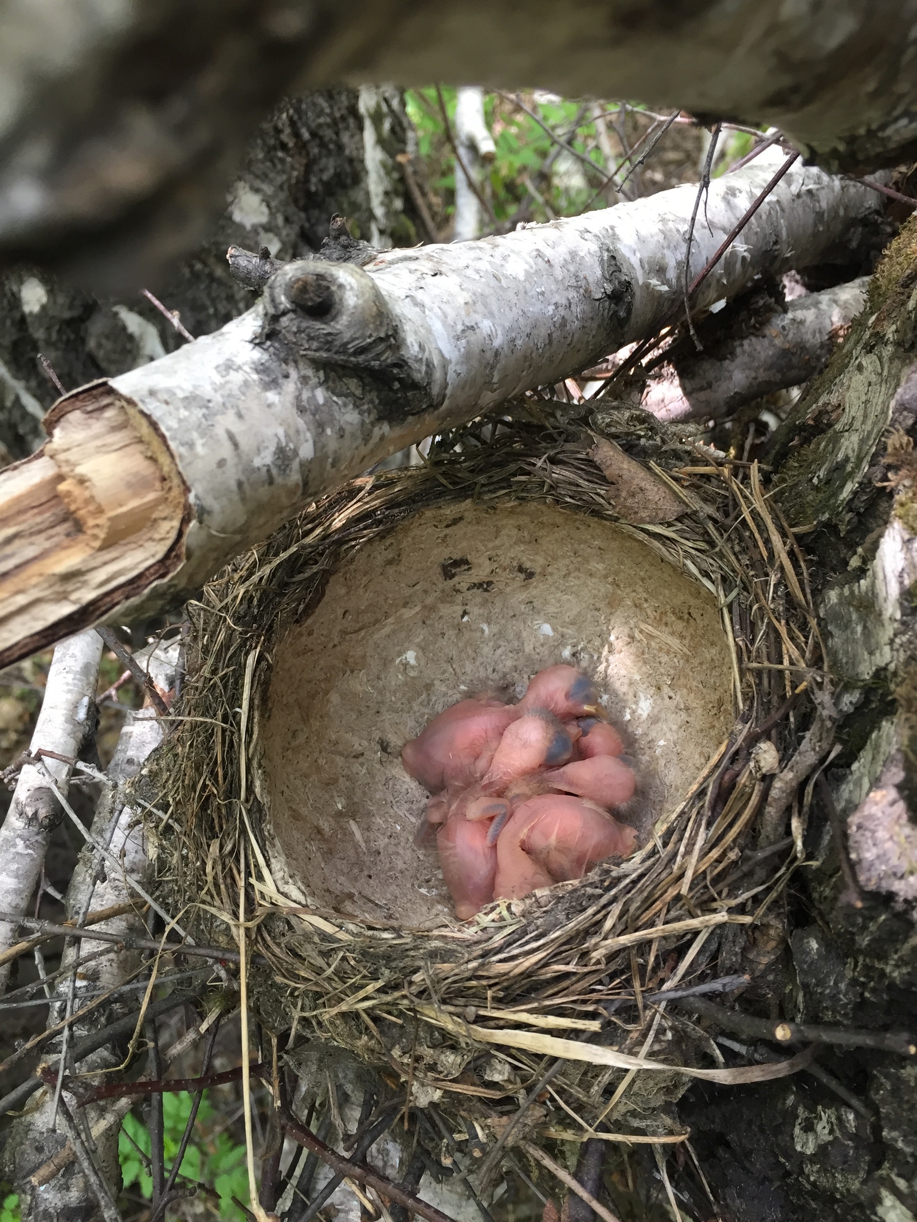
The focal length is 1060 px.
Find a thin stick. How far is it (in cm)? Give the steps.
Position in the image: (703, 272)
Edges: (606, 388), (796, 153)
Size in pixels = sqrt((796 - 606)^2 + (388 - 153)^2) = 302 px
True size: about 7.0 cm
Depth = focal length * true size / size in pixels = 1060 * 7.0 / 302 = 24.6 cm
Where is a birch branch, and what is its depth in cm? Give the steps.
Position in the image: (756, 357)
Edges: (648, 411), (863, 301)
Size in pixels = sqrt((863 - 648)^2 + (411 - 301)^2) = 242 px
True size: about 6.0 cm
Depth = focal length * true size / size in pixels = 1060 * 6.0 / 242 = 26.3 cm
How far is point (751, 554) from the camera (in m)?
0.213
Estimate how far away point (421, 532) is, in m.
0.262
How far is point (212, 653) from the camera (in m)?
0.234
